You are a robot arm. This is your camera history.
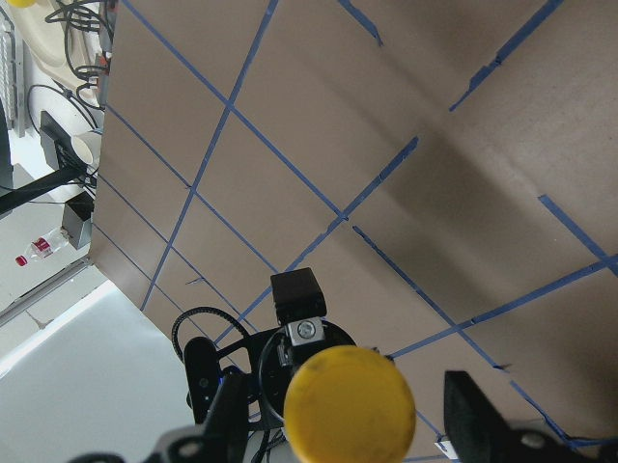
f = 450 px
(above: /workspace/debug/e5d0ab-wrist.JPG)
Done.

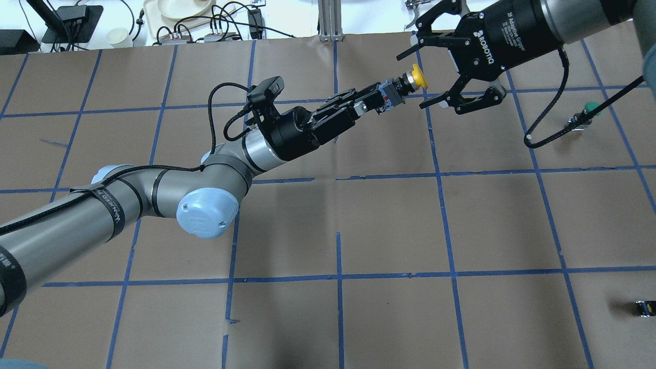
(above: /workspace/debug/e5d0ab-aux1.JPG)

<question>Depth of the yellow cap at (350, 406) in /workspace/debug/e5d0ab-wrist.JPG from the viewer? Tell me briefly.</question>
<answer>About 7.4 inches from the camera.</answer>
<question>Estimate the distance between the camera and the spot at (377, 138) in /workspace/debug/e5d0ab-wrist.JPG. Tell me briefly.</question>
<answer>Looks like 22.2 inches.</answer>
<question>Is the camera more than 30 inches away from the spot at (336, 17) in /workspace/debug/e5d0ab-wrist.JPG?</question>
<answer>no</answer>
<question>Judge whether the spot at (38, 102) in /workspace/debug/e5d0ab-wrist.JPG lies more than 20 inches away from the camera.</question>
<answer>yes</answer>
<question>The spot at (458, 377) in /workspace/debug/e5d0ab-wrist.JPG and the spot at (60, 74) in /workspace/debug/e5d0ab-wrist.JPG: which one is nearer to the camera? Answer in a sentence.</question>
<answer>The closer one is the spot at (458, 377) in /workspace/debug/e5d0ab-wrist.JPG.</answer>
